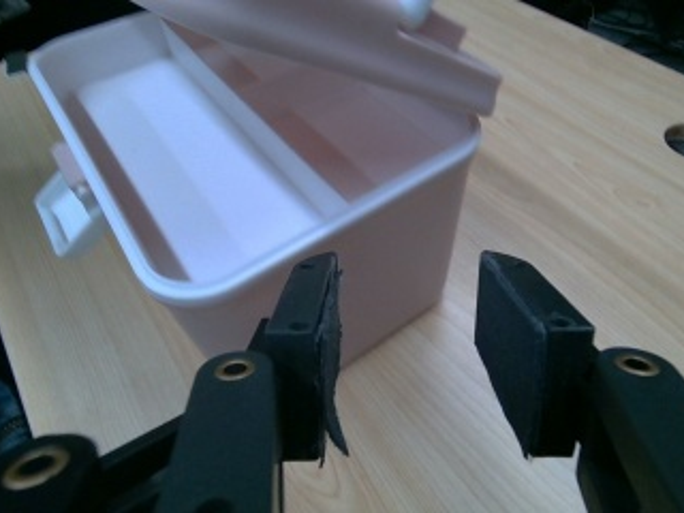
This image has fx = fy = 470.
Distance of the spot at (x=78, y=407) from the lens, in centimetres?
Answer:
Somewhere near 27.9 cm.
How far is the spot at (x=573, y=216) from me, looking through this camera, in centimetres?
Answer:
About 33.6 cm.
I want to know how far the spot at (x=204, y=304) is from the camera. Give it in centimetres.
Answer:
About 16.3 cm from the camera.
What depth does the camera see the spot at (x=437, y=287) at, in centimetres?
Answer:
28.2 cm from the camera.
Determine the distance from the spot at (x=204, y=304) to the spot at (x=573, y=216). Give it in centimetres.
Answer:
28.4 cm or so.
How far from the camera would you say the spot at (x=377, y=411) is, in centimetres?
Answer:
Depth: 26.1 cm.
